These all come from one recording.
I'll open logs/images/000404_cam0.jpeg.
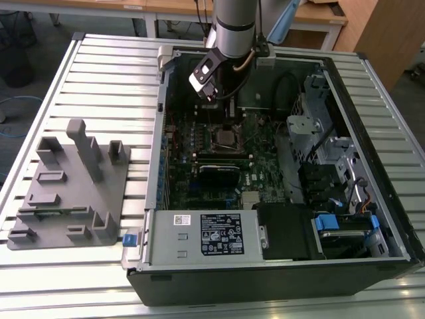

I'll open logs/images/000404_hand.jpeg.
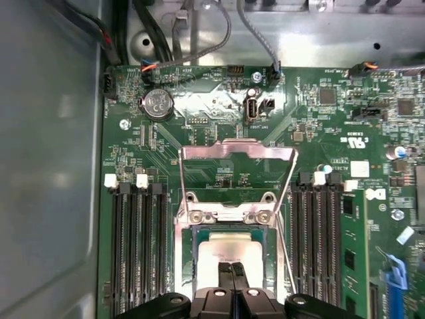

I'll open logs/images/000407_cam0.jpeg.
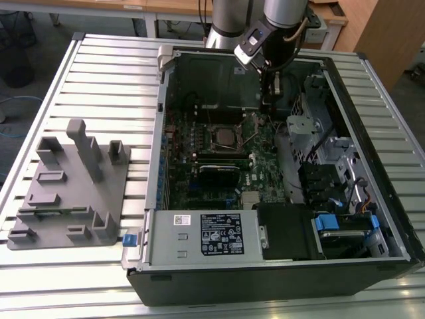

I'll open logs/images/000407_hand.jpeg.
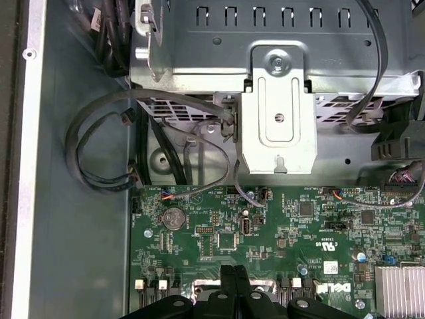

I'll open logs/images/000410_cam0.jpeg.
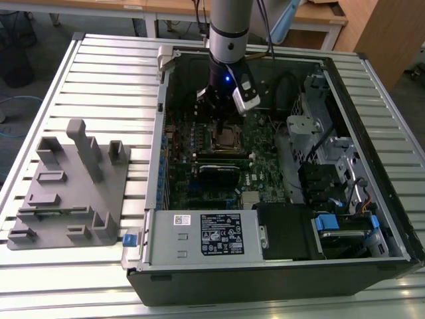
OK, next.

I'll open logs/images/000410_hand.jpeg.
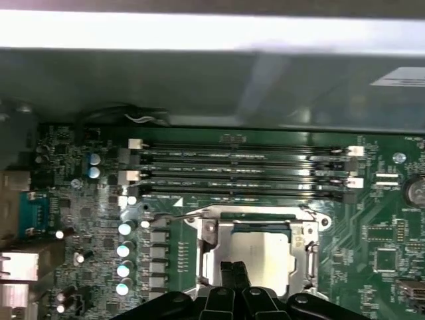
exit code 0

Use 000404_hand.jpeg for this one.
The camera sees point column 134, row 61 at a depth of 0.207 m.
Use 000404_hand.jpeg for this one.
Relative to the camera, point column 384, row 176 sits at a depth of 0.188 m.
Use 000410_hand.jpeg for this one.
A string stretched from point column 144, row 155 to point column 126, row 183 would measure 0.022 m.
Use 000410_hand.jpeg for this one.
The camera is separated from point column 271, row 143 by 0.184 m.
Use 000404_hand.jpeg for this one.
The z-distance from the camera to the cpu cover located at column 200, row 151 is 0.135 m.
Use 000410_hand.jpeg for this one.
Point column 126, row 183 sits 0.179 m from the camera.
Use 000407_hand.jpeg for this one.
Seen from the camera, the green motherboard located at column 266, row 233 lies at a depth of 0.243 m.
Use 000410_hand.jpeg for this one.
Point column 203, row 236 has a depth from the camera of 0.180 m.
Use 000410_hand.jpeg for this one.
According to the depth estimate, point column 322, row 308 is 0.099 m from the camera.
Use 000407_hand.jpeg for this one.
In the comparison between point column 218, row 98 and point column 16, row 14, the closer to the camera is point column 16, row 14.
